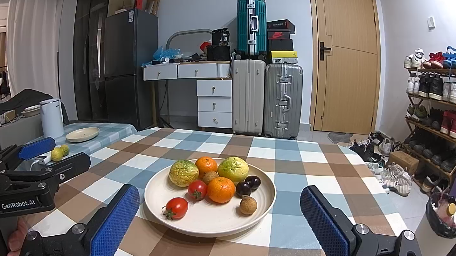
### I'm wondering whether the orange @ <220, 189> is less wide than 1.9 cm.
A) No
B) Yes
A)

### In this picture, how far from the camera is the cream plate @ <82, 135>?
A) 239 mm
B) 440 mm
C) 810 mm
C)

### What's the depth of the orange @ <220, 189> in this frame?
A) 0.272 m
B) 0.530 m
A)

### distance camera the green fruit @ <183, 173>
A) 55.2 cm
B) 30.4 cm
B)

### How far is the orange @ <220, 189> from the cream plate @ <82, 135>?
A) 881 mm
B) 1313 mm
A)

